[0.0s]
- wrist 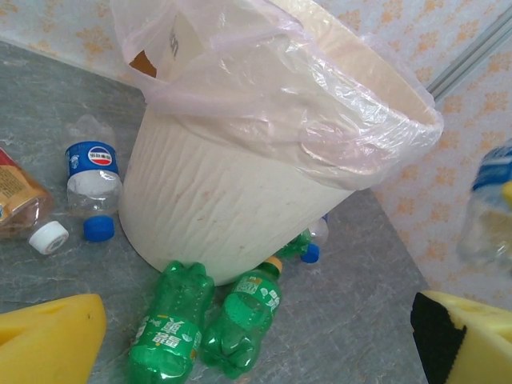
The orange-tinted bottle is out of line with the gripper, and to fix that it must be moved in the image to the right.
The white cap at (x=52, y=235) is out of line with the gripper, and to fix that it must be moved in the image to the right.
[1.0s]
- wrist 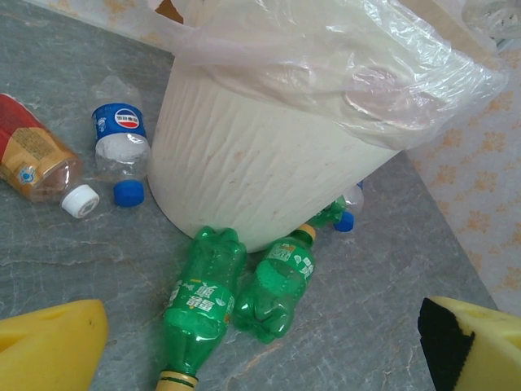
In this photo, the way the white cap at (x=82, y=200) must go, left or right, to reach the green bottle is right.
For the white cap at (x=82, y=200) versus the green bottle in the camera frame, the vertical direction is up.
